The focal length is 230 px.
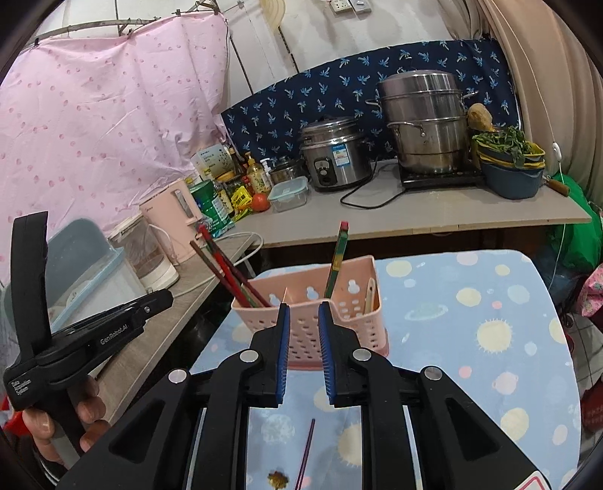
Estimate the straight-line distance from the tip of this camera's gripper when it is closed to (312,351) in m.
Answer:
0.199

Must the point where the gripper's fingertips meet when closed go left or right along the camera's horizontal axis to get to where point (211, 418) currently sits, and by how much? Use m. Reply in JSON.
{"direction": "left", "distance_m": 0.026}

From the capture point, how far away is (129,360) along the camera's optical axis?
36.1 cm

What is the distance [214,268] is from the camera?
0.957 feet

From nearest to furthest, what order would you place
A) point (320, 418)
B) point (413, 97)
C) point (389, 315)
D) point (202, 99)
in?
point (320, 418) → point (389, 315) → point (413, 97) → point (202, 99)

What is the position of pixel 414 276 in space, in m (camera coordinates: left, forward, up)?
(-0.214, 0.413, -0.044)

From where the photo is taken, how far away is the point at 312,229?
25.27 inches

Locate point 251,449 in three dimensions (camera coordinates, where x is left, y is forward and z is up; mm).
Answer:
(71, 233, -272)

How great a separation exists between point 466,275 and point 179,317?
58.8 centimetres

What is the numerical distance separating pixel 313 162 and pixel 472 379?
780mm

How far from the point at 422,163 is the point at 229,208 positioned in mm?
773

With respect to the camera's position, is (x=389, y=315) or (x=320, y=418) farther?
(x=389, y=315)

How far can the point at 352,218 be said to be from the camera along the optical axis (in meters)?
0.623

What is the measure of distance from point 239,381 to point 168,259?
0.707 metres

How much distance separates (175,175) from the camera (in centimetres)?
85.6

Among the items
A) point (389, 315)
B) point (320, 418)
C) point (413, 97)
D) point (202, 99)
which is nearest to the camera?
point (320, 418)

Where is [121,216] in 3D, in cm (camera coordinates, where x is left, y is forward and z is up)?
(62.3, 61.9, 12.8)

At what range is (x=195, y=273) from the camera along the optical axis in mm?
597

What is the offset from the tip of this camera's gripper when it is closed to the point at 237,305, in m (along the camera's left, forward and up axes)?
(0.090, 0.172, -0.034)

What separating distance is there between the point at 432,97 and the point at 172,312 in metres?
0.855

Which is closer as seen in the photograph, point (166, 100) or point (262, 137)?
point (166, 100)

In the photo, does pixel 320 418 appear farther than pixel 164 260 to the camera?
No

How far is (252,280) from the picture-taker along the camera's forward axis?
32.9 cm

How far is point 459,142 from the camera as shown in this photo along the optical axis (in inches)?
20.39

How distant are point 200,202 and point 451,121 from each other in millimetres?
854

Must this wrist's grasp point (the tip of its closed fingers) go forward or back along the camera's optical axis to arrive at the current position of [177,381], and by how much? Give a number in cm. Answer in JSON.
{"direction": "back", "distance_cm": 7.0}

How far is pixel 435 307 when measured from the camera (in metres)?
0.335
